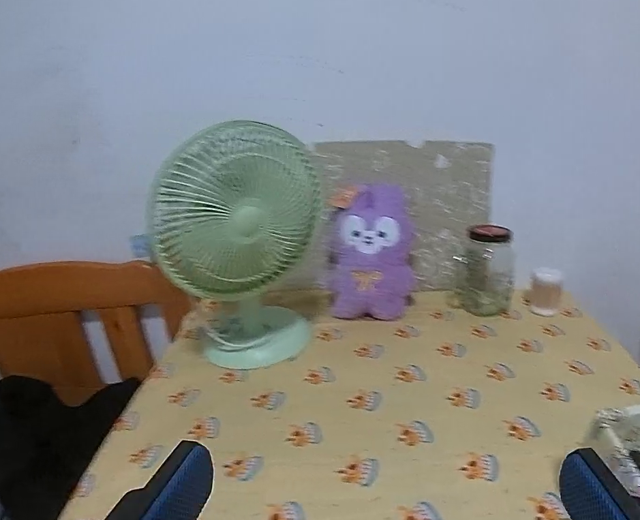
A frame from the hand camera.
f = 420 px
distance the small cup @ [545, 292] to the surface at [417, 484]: 445 mm.
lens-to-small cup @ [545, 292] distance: 634 mm.
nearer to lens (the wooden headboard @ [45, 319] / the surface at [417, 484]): The surface at [417, 484].
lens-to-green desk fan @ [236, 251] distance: 480 mm.
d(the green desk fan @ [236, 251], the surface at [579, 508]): 440 mm.
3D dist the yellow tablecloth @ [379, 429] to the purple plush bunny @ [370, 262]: 298 mm.
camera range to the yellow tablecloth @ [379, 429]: 422 mm.
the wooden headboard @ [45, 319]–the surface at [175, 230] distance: 618 mm.
